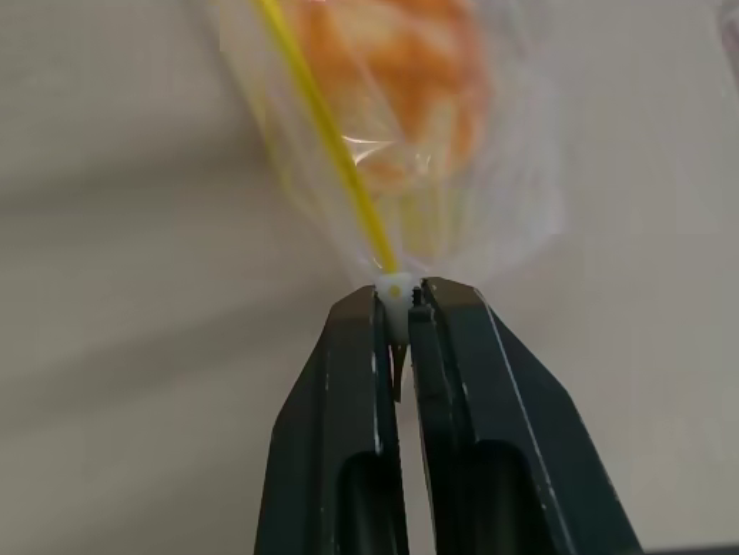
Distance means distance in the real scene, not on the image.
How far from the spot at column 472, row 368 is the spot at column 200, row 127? 106 millimeters
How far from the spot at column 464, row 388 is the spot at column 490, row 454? 8 millimeters
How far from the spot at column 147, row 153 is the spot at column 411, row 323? 93 millimeters
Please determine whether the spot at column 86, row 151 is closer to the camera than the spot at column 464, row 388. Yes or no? No
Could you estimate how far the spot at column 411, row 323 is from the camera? 84 millimeters
